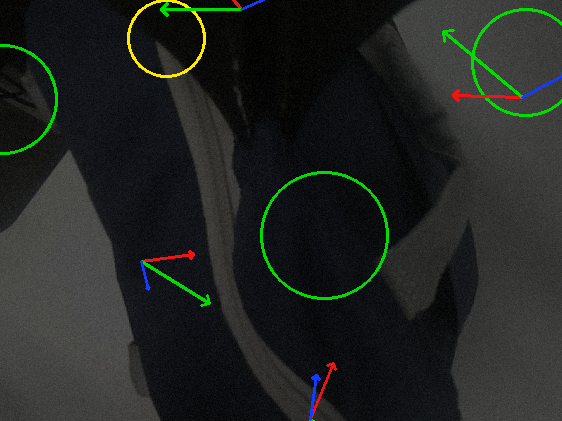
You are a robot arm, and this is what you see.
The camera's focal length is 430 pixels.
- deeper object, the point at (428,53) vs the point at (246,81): The point at (428,53)
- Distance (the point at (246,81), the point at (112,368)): 0.41m
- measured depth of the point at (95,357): 0.43m
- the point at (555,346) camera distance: 0.35m
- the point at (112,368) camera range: 0.42m
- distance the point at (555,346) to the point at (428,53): 0.26m
